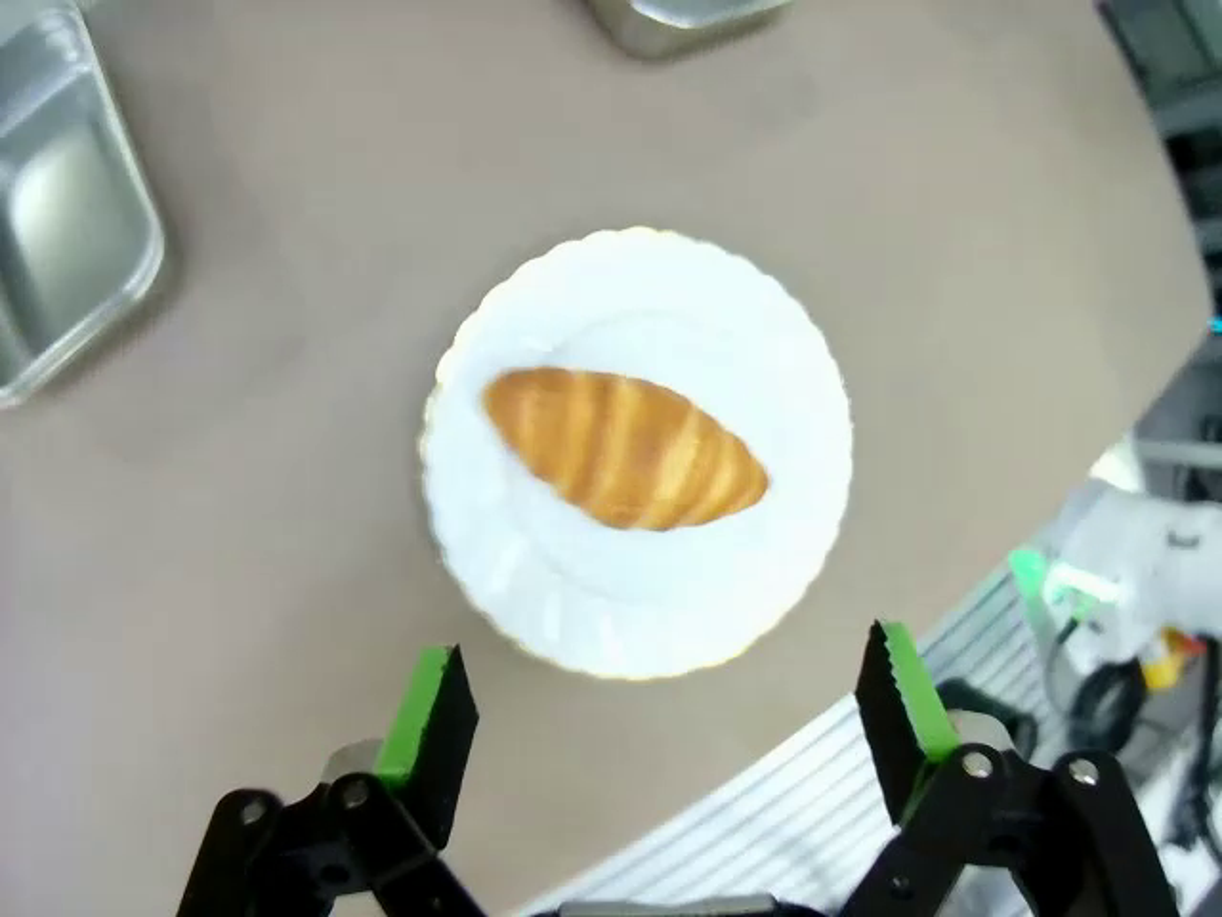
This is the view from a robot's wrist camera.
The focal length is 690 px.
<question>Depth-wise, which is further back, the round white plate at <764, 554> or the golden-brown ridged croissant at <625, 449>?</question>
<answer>The round white plate.</answer>
